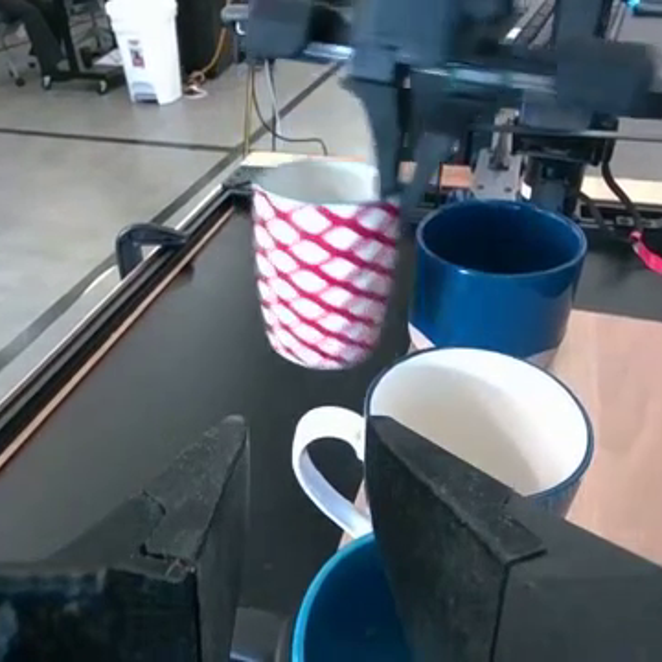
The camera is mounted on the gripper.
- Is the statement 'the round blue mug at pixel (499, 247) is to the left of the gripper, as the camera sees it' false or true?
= false
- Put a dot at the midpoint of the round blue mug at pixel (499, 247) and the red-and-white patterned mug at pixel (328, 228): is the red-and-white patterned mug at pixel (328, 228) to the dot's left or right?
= left
